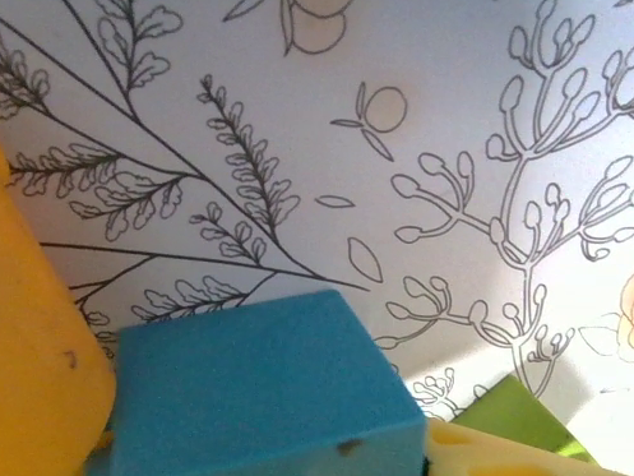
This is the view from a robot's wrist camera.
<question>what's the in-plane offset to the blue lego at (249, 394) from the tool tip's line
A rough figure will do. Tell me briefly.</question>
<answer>Adjust 0 inches left and 1 inch up.</answer>
